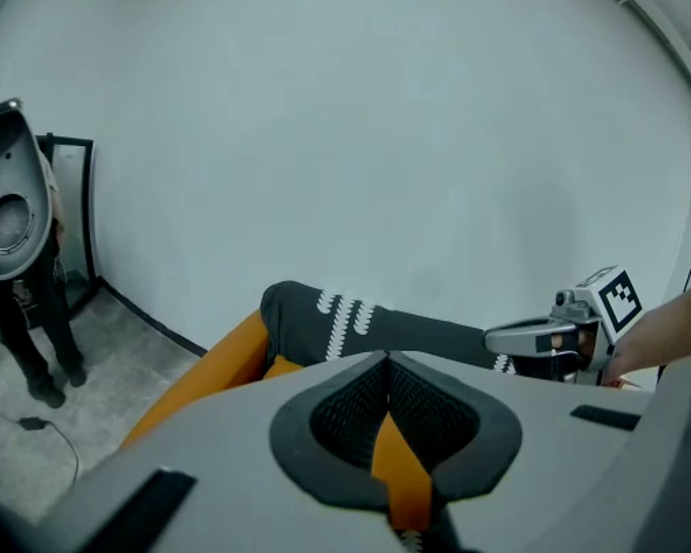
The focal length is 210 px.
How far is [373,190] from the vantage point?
1.897 ft

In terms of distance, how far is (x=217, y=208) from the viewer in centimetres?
69.4

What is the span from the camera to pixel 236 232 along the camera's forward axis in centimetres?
70.9

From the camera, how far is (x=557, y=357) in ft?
0.486

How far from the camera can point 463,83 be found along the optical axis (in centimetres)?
40.0

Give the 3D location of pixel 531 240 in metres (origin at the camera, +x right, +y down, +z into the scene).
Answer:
(0.623, -0.107, 0.514)

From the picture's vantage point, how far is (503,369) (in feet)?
1.976

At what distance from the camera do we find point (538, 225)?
491 mm

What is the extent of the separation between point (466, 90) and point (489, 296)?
695mm

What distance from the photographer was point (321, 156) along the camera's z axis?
22.60 inches

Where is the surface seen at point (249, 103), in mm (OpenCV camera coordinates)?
(-359, -576, 550)

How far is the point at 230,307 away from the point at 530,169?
1214 millimetres

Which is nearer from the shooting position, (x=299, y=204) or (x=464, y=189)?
(x=464, y=189)

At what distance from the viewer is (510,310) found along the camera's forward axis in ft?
1.984

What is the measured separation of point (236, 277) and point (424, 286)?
681 mm

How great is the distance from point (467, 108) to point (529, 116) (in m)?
0.226

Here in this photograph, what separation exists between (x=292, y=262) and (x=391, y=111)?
0.579 m

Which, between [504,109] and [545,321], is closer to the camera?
[545,321]

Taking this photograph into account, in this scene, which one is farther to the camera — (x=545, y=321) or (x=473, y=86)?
(x=473, y=86)

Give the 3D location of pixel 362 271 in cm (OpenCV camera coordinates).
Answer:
(5.4, -1.7, 66.6)

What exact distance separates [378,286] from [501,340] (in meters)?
0.487
